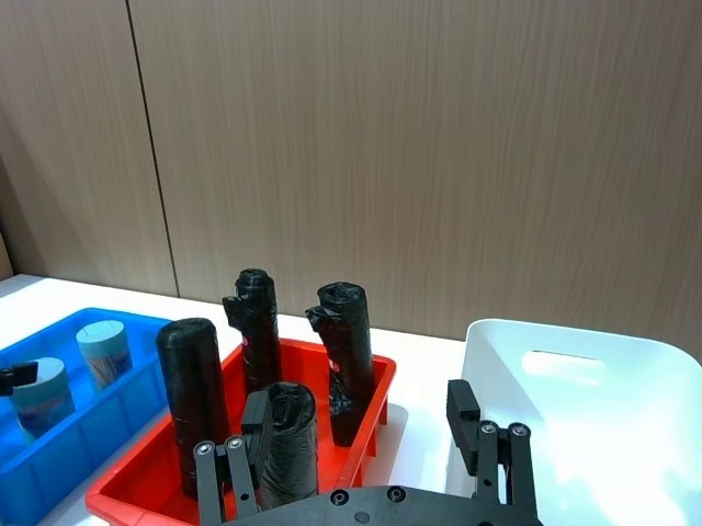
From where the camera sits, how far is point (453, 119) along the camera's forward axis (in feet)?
1.72

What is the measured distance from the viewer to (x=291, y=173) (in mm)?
615

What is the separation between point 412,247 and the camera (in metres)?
0.60

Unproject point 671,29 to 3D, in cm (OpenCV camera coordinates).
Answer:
(32.6, -23.7, 43.2)

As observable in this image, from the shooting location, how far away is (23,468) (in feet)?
1.09

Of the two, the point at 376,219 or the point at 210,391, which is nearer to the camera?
the point at 210,391

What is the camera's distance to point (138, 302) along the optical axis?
745 mm

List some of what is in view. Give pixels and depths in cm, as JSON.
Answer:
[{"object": "oval handle cutout", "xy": [562, 363], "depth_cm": 43.1}]

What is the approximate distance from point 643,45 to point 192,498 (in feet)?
2.03

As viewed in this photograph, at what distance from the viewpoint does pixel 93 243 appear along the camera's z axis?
776 millimetres

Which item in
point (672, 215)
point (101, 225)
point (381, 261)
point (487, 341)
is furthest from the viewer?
point (101, 225)

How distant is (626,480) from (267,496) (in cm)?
33.8

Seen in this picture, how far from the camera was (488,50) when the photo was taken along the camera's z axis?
48.7 centimetres

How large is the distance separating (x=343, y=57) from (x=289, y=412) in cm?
45.0

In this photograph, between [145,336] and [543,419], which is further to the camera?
[145,336]

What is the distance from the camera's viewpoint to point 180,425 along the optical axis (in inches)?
13.60

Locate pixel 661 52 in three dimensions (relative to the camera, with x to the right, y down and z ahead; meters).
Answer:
(0.322, -0.218, 0.441)

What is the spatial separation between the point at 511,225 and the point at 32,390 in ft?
1.80
